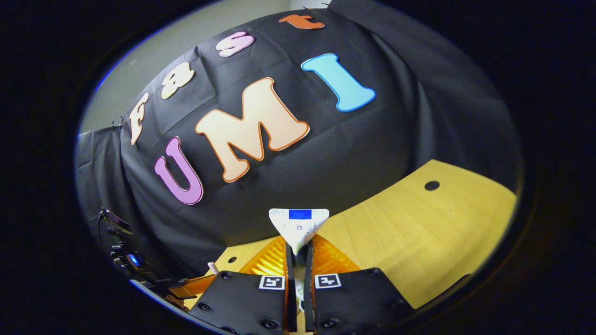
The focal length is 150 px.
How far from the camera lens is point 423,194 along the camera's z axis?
30.7 cm

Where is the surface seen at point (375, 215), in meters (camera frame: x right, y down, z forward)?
(0.218, 0.139, 0.367)

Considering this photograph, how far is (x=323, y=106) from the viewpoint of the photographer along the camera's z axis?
1.445 ft

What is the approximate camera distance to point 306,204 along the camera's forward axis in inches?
20.09

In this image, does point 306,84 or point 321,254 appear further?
point 306,84

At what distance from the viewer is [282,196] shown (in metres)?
0.509

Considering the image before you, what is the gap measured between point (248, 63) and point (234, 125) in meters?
0.301

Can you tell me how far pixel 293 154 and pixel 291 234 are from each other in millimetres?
387

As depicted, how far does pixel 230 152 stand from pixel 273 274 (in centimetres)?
49.2

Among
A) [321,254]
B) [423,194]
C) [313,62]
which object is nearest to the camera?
[321,254]

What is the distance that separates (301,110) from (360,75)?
277 millimetres

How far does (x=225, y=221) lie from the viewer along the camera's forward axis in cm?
55.0

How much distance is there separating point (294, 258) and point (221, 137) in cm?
51.0

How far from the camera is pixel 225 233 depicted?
1.856 feet

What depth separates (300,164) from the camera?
48.3 centimetres

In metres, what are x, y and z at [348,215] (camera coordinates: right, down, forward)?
(0.162, 0.158, 0.445)

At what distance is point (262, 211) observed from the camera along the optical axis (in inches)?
20.75

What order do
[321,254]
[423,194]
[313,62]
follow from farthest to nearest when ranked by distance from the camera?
[313,62] > [423,194] > [321,254]

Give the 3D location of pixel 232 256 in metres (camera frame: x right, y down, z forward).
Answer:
(-0.284, 0.413, 0.506)

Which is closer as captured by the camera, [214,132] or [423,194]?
[423,194]

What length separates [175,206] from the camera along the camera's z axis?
0.460 meters

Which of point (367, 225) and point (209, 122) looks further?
point (209, 122)

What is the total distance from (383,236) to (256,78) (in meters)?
0.666
